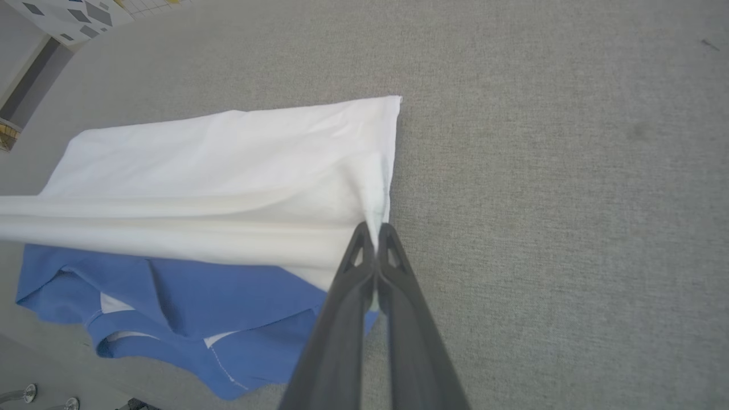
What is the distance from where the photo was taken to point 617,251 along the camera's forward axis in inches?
6.16

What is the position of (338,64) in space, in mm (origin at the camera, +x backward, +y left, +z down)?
(-258, 25, -128)

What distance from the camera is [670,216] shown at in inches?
6.10

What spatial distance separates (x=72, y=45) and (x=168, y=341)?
1.873m

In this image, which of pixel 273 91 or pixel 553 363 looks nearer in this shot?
pixel 553 363

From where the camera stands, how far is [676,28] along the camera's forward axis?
7.56 inches

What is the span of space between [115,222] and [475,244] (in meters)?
0.269

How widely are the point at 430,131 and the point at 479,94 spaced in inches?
1.81

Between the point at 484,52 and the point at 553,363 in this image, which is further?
the point at 484,52

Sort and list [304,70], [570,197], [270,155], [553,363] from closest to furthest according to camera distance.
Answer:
1. [553,363]
2. [570,197]
3. [270,155]
4. [304,70]

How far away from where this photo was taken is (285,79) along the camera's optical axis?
26.9cm

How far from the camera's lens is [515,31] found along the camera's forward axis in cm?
22.4

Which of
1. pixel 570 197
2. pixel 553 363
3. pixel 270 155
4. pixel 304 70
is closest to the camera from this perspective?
pixel 553 363

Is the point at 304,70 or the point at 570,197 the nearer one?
the point at 570,197

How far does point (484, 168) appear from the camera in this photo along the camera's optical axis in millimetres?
188

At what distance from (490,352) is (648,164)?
5.84 inches

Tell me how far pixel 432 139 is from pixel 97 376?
34.6 centimetres

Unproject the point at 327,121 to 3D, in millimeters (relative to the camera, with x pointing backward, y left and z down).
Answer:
(-217, 29, -64)

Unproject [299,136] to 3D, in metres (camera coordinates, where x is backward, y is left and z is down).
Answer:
(-0.217, 0.051, -0.051)

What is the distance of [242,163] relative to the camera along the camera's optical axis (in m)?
0.218

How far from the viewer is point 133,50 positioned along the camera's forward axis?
39.7 cm

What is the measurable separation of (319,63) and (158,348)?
27.4 centimetres

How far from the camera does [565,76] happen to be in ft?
0.648
